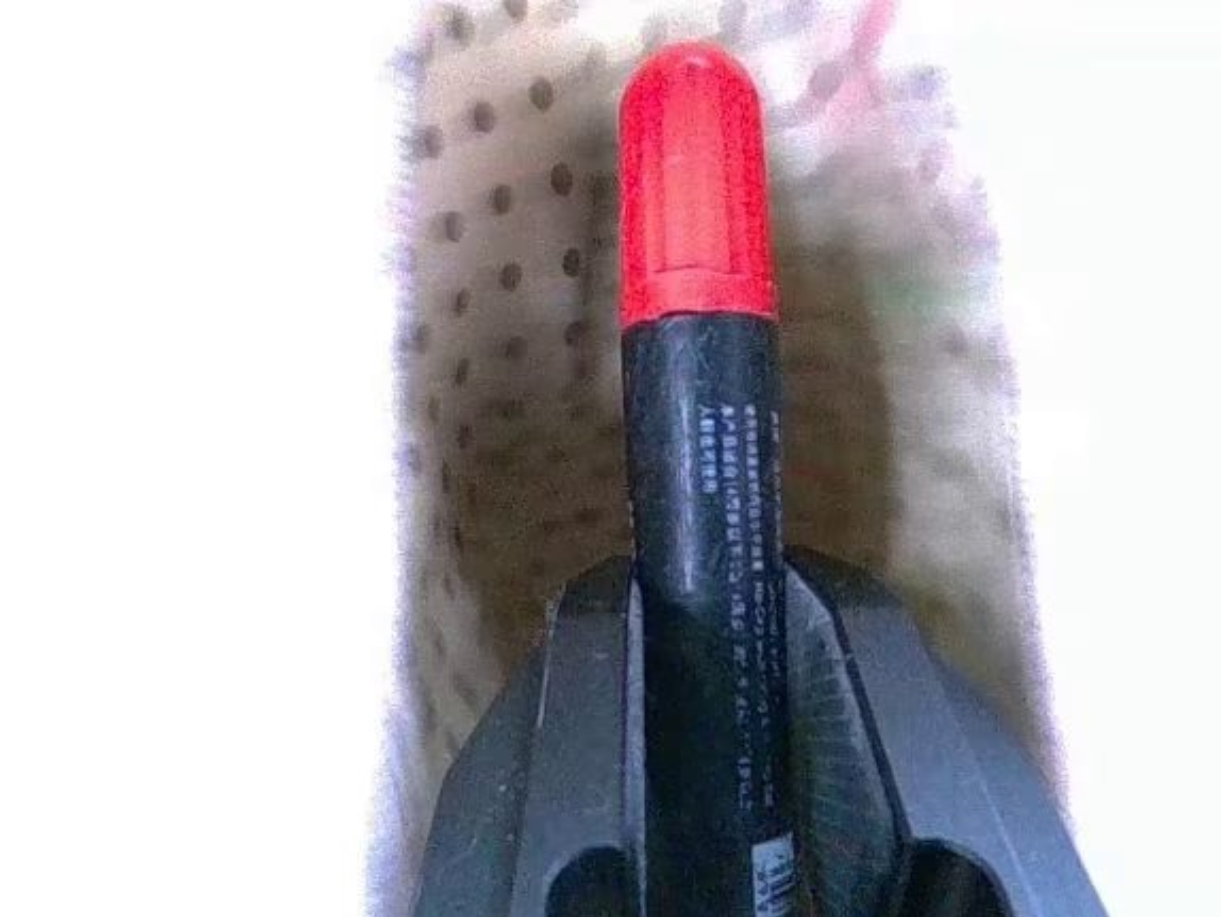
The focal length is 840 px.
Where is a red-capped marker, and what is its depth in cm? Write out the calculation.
Position in the image: (696, 192)
Edge pixels: (634, 535), (778, 530)
Apparent size = √((778 - 634)² + (535 - 530)²) = 144 px
Actual size ≈ 1.5 cm
Depth = focal length × actual size / apparent size = 840 × 1.5 / 144 = 8.8 cm
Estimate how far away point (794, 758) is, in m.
0.086
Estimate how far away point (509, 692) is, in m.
0.075
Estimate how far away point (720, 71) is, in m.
0.091
